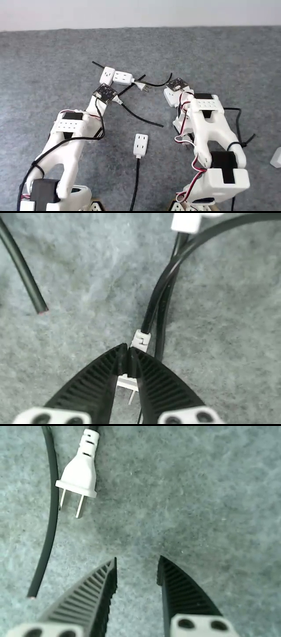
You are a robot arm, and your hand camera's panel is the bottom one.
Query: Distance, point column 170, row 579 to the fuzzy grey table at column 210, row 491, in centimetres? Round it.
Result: 6 cm
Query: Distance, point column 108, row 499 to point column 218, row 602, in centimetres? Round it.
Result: 10 cm
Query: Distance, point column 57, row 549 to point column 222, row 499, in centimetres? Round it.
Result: 12 cm
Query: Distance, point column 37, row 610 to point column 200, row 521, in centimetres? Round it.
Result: 14 cm
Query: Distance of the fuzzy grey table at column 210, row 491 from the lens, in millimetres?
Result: 125 mm
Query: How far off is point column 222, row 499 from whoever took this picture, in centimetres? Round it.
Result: 12 cm
